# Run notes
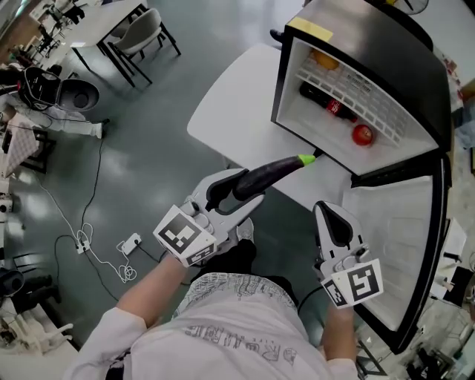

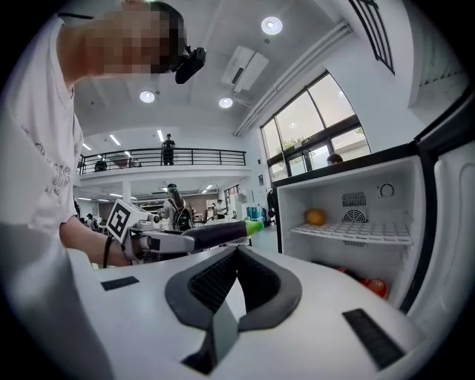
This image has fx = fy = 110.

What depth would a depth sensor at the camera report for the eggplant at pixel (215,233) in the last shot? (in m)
0.18

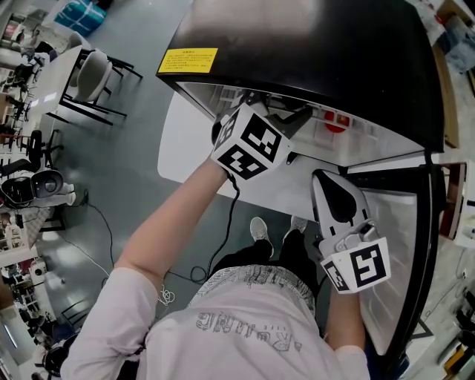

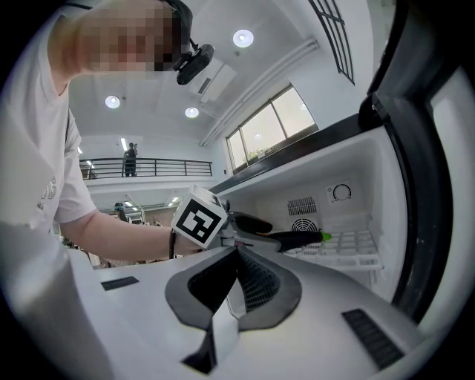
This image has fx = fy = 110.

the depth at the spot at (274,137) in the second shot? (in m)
3.98

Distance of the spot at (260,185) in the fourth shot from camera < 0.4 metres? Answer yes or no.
yes

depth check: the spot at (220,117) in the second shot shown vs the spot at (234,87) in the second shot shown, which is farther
spot at (220,117) in the second shot shown

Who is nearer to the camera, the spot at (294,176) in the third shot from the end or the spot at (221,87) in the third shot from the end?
spot at (294,176) in the third shot from the end

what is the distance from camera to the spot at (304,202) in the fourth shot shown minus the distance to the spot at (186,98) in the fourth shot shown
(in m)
-2.84

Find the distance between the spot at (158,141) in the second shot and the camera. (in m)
3.77

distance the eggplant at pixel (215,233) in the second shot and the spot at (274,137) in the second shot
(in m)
4.58

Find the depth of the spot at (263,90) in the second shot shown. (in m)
3.17

